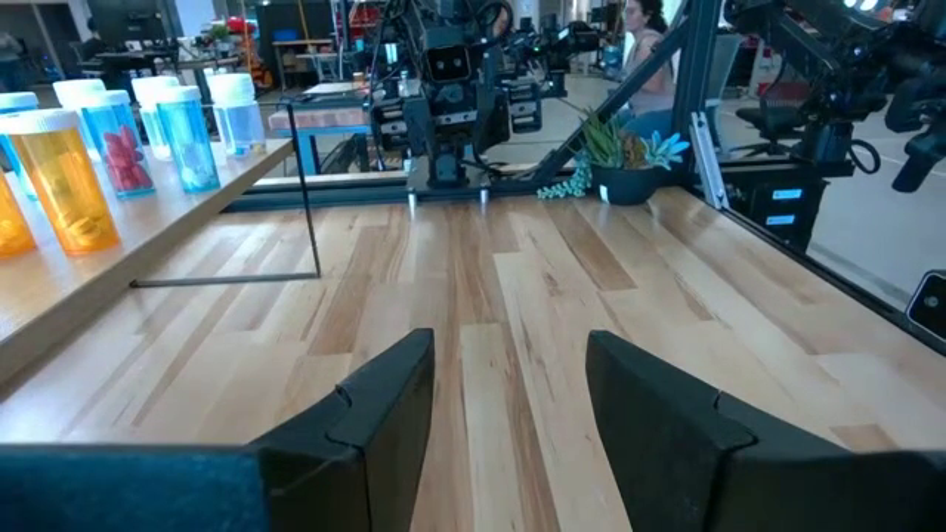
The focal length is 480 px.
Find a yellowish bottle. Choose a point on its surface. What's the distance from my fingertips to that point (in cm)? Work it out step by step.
Where the fingertips would meet: pixel (520, 353), depth ≈ 11.0 cm
Yellowish bottle: pixel (40, 130), depth ≈ 19.9 cm
Forward = object depth − fingertip depth = 19.9 − 11.0 = 8.9 cm
Right of the fingertips ≈ -19.3 cm
Down from the fingertips ≈ -7.8 cm
Straight-line distance = √(forward² + right² + down²) = √(8.9² + (-19.3)² + (-7.8)²) = 22.6 cm
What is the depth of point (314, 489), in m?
0.043
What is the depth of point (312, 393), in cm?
35.0
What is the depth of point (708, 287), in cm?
46.6
